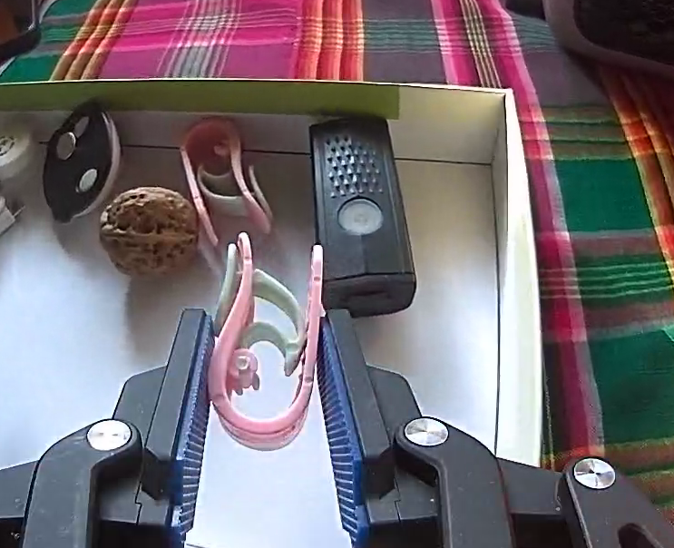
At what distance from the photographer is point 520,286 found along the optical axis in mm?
144

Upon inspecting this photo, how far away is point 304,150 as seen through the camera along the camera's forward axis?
7.94 inches

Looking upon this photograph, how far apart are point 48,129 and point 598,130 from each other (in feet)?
0.757

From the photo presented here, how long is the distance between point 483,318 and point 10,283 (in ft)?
0.538

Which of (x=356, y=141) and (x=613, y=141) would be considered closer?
(x=356, y=141)

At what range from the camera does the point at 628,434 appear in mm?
146

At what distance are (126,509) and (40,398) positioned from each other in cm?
10.8

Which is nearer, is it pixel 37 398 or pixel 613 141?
pixel 37 398

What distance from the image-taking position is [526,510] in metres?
0.073

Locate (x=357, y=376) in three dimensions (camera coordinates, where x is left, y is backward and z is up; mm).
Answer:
(-4, -98, -18)

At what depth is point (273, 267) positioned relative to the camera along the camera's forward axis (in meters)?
0.182

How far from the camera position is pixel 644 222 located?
7.29 inches

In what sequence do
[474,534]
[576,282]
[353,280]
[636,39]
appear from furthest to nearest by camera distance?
[636,39]
[576,282]
[353,280]
[474,534]

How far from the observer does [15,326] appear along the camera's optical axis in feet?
0.561

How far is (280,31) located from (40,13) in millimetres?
165

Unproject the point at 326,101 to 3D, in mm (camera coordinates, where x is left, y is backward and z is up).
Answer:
(3, -183, 58)

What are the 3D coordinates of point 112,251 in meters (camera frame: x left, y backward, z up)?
(0.070, -0.164, 0.006)

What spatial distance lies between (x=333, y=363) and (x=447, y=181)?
112mm

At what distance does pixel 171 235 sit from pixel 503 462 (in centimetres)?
12.1

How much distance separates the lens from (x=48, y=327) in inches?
6.74

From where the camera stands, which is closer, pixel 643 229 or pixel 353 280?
pixel 353 280

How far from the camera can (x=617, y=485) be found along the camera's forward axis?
7.1cm

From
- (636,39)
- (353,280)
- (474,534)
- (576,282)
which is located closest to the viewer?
(474,534)
